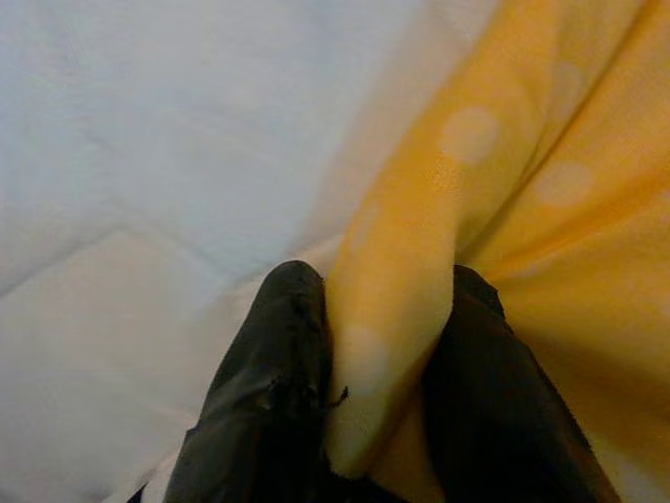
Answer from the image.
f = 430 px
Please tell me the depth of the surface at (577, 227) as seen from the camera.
Maybe 0.080 m.

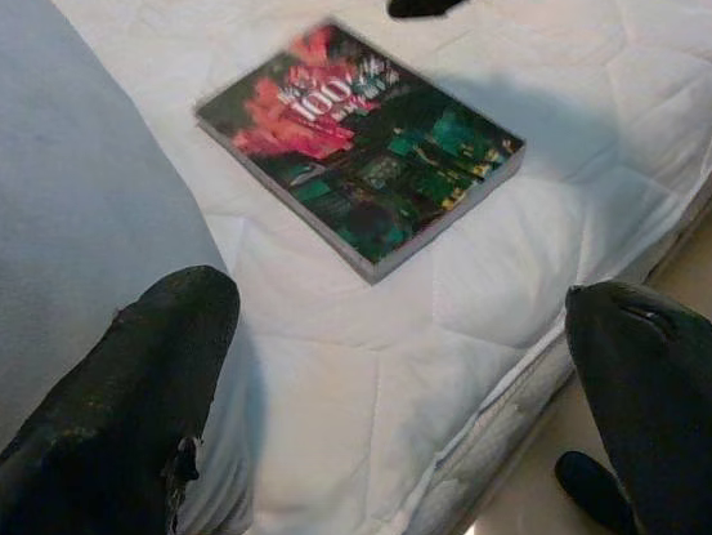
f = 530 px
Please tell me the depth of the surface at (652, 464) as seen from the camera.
Maybe 0.075 m.

